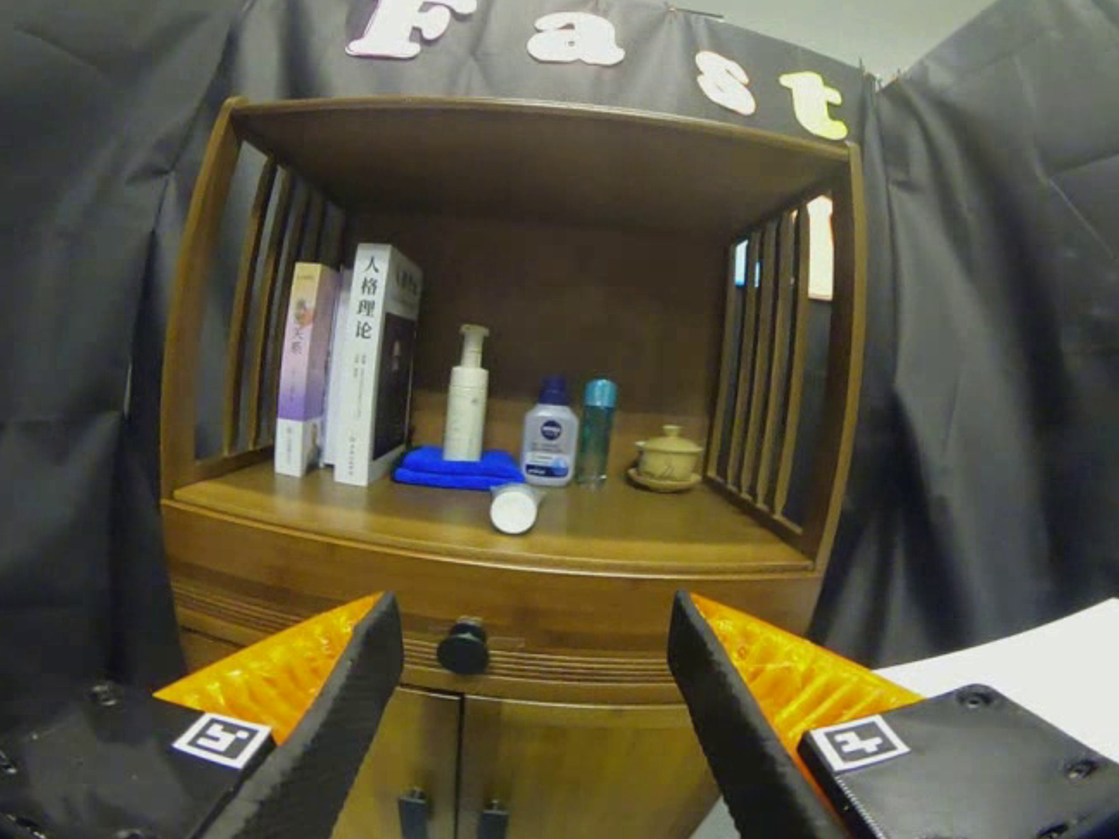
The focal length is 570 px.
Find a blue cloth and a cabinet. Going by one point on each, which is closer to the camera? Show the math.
Blue cloth: at (456, 470), depth ≈ 58.0 cm
Cabinet: at (496, 751), depth ≈ 37.6 cm
Comparison: 37.6 < 58.0
Closer to the camera: cabinet
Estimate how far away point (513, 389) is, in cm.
74.2
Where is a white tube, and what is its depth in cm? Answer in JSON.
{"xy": [513, 511], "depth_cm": 43.6}
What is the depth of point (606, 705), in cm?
38.0
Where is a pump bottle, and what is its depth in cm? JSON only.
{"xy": [467, 394], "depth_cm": 63.7}
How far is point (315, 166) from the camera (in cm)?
53.0
